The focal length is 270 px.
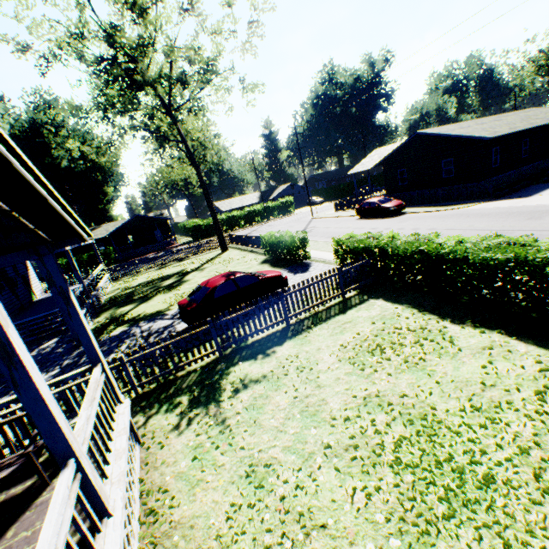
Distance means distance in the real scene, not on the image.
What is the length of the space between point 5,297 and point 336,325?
2134 cm

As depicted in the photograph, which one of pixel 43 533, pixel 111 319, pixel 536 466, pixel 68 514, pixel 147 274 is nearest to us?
pixel 43 533

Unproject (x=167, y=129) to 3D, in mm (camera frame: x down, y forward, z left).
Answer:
(-14566, 27500, 10699)

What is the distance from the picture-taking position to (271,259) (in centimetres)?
1986

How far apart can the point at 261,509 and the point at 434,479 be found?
2567 millimetres

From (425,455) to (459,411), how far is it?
1.15 m

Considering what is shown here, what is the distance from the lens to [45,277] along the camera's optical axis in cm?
1160

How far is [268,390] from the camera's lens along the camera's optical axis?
6609 millimetres

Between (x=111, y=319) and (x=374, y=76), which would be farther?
(x=374, y=76)

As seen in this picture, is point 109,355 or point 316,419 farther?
point 109,355

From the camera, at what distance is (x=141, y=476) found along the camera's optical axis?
5.18m

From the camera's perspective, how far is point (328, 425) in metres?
5.25

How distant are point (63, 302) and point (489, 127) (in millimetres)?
34302

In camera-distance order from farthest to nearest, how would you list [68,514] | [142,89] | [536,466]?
[142,89]
[536,466]
[68,514]

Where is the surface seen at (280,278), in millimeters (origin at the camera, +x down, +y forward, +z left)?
(173, 12328, -250)

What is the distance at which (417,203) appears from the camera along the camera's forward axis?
2670cm

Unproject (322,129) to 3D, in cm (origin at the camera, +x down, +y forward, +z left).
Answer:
(-3890, 7388, -1304)

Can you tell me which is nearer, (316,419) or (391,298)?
(316,419)

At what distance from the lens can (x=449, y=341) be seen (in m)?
6.65

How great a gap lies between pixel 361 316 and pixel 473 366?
11.4 feet

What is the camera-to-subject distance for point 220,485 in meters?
4.65

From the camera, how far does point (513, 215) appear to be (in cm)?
1553

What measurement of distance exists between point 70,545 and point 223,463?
2739 millimetres
